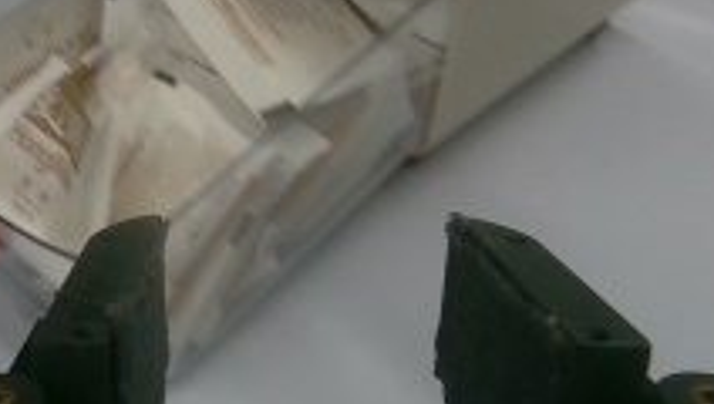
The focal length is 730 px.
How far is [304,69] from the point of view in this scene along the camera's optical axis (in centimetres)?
19.7

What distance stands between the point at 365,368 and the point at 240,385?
3.5 cm

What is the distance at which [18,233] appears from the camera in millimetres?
170

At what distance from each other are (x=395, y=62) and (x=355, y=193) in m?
0.043

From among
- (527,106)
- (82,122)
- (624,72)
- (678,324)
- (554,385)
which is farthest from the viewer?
(624,72)

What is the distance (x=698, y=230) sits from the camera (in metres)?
0.259

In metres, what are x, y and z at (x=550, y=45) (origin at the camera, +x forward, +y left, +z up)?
(0.280, -0.068, 0.056)

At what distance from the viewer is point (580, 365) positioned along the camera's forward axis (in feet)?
0.243

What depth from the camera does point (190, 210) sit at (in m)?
0.180

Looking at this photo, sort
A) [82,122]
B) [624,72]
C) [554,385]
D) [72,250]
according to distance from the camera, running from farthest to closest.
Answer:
[624,72] > [82,122] > [72,250] > [554,385]

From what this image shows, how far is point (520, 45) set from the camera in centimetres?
25.9

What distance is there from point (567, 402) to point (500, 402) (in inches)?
0.47

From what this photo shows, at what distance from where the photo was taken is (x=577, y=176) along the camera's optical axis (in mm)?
272

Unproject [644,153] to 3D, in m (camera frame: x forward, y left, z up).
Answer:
(0.285, -0.102, 0.017)

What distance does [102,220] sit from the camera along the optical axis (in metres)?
0.181

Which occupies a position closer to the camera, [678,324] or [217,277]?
[217,277]

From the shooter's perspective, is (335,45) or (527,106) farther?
(527,106)

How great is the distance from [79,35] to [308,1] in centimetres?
8.5

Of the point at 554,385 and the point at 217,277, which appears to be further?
the point at 217,277

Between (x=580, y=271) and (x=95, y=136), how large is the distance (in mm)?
153

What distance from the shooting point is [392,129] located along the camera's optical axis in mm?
222

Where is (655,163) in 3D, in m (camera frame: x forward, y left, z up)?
(0.281, -0.104, 0.014)

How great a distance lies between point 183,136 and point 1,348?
0.082 m
